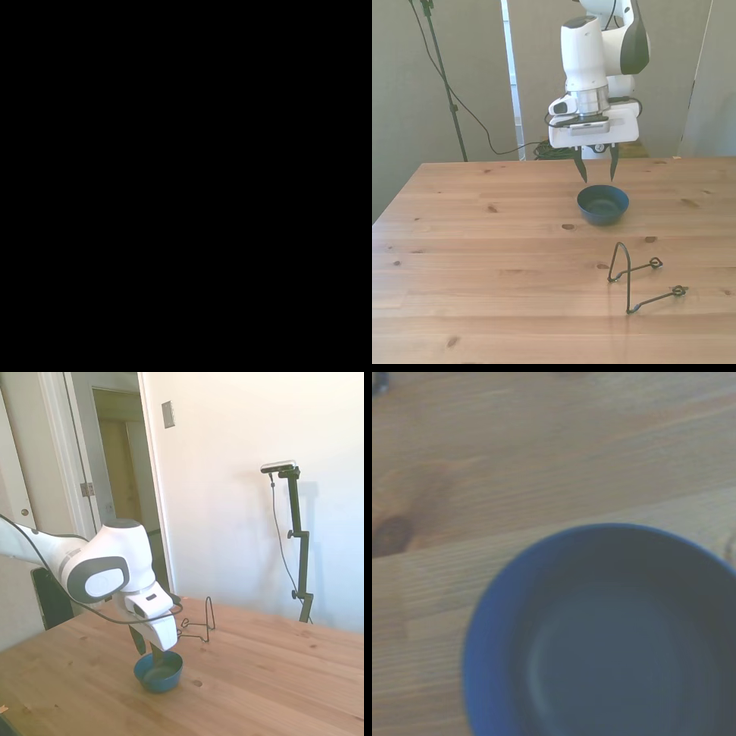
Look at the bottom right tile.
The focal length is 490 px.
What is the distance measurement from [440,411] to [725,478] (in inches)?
5.97

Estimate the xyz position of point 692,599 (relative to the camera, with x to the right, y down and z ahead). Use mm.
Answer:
(62, 21, 226)

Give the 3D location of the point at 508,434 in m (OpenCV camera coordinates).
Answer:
(-0.024, -0.063, 0.261)

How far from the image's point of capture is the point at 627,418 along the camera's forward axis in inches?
10.01

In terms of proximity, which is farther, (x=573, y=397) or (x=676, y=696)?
(x=573, y=397)

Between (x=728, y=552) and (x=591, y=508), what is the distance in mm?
69

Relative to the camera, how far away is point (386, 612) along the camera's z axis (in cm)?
25.4

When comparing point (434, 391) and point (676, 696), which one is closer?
point (676, 696)

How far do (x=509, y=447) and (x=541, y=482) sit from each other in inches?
1.01

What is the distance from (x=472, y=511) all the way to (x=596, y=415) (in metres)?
0.08

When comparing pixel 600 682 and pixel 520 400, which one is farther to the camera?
pixel 520 400

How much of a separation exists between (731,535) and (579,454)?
85mm

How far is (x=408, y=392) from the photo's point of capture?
271 mm

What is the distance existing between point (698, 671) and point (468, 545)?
12.7 cm

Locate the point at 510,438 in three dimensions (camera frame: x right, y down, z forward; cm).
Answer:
(-2.3, -6.1, 26.0)

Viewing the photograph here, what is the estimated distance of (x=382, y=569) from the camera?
0.26 meters

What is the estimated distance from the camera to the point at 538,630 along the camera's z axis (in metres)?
0.24

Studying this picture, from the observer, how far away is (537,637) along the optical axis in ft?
0.78

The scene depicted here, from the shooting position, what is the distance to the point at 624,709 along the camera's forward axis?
0.23 metres

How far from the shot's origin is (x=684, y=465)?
248 mm

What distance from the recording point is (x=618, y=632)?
0.23 metres
